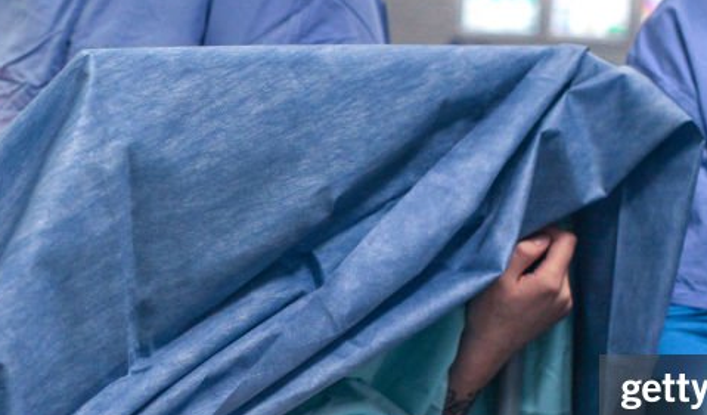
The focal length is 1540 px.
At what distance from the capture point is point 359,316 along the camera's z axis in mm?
1587

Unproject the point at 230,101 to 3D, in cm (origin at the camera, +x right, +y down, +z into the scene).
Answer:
(-12, -11, 158)

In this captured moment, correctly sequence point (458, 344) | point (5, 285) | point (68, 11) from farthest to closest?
1. point (68, 11)
2. point (458, 344)
3. point (5, 285)

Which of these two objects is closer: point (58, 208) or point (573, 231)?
point (58, 208)

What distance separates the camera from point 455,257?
1.66m

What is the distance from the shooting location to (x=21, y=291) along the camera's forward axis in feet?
4.74

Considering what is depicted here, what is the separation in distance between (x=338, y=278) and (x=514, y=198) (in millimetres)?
207

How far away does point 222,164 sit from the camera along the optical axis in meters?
1.57

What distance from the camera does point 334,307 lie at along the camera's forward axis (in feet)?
5.16

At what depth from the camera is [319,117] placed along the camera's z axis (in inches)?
63.3

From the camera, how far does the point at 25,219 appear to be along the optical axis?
148 cm

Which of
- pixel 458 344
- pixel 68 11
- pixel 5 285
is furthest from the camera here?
pixel 68 11

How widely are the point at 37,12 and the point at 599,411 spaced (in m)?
0.92

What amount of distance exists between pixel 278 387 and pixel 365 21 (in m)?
0.68

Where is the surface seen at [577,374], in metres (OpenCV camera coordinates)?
(0.26, 0.19, 1.78)

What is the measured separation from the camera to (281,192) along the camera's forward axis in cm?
160

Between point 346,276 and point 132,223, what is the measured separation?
8.8 inches

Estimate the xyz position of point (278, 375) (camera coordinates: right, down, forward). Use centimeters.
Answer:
(-8, 17, 158)

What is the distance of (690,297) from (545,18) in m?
1.37

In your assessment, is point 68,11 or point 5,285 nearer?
point 5,285

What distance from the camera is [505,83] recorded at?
166 cm

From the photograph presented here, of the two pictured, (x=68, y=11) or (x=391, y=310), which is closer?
(x=391, y=310)

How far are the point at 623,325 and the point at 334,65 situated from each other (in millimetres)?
436
